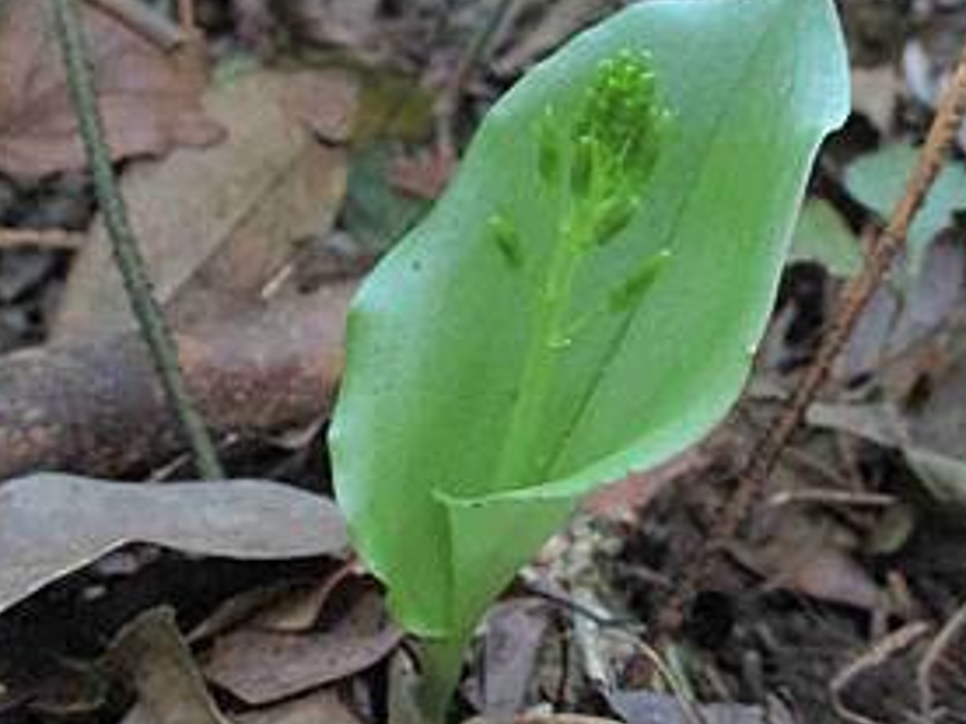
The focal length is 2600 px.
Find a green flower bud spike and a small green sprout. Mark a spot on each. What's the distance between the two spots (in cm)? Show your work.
Green flower bud spike: at (582, 229), depth: about 35.0 cm
Small green sprout: at (579, 292), depth: about 37.4 cm
Offset across the image: about 0.8 cm
Depth offset = 37.4 - 35.0 = 2.4 cm
Total distance = sqrt(offset across the image^2 + depth offset^2) = sqrt(0.8^2 + 2.4^2) = 2.5 cm
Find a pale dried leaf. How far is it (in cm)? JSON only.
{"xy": [218, 211], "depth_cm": 48.9}
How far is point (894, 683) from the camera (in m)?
0.440
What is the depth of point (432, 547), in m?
0.368
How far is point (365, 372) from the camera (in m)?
0.360
